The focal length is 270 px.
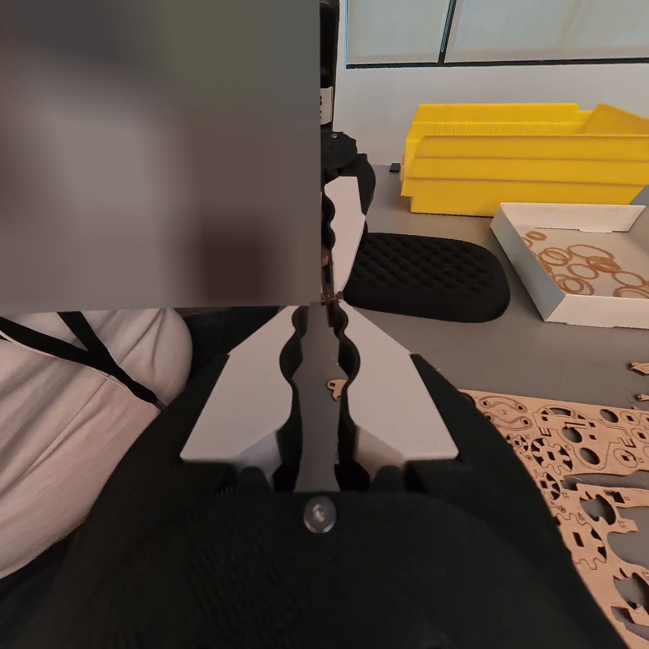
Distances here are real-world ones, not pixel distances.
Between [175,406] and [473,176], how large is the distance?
42.7 centimetres

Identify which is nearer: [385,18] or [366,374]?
[366,374]

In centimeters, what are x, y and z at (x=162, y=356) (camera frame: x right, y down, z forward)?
(-18.1, 3.6, 30.5)

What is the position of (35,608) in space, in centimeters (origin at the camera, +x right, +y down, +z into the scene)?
(-23.1, 22.7, 21.8)

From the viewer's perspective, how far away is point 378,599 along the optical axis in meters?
0.04

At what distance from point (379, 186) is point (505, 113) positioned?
22.8 centimetres

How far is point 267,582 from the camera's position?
0.139 ft

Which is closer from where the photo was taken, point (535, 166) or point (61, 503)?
point (61, 503)

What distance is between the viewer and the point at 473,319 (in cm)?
25.2

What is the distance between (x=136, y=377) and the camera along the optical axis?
0.27m

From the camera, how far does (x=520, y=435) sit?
0.18 m

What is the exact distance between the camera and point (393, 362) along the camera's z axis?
0.299 feet

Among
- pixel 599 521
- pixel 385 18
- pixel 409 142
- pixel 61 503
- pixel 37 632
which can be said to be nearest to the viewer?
pixel 37 632

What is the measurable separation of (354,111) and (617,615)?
2883 mm

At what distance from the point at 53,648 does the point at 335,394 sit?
0.17 meters

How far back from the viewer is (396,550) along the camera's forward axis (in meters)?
0.05

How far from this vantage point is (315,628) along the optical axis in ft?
0.12
